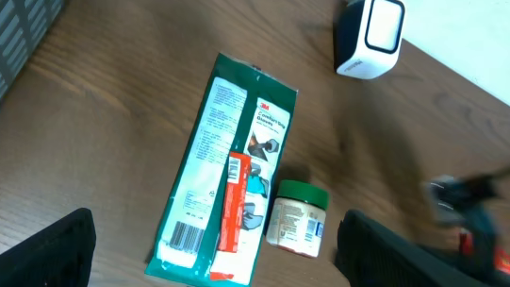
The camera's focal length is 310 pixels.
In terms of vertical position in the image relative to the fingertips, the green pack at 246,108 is further up.
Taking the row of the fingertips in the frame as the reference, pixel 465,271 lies below it.
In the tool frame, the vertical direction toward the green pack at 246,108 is down.
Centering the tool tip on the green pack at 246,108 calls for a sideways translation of 4.5 centimeters to the right.
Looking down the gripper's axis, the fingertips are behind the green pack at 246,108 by 32.3 centimeters.
